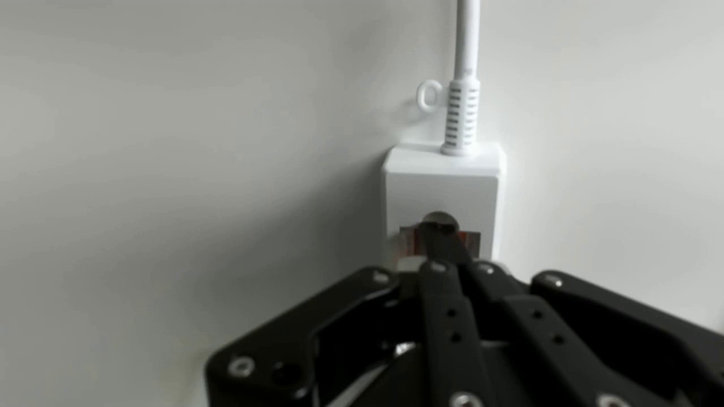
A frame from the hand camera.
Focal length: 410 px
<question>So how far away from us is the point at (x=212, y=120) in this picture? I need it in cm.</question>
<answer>22.0 cm.</answer>
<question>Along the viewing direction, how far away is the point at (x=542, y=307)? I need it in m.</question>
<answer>0.101 m.</answer>
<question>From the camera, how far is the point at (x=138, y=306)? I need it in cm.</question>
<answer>29.3 cm.</answer>
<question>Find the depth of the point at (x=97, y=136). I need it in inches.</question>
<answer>9.5 in.</answer>
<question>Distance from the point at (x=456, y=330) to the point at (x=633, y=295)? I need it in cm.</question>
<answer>16.3 cm.</answer>
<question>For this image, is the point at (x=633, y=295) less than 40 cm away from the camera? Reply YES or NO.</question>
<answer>YES.</answer>
